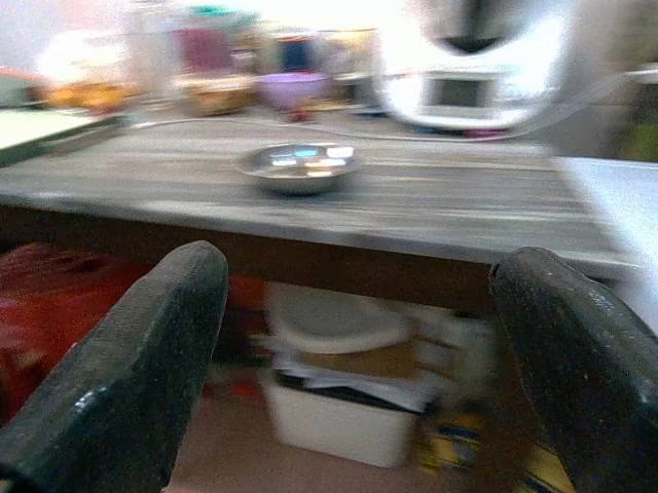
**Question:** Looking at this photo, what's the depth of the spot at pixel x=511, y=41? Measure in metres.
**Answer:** about 0.642 metres

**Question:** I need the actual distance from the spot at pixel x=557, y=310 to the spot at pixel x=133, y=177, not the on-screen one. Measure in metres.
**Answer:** about 0.494 metres

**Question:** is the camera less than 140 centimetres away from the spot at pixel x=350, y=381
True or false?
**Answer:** true

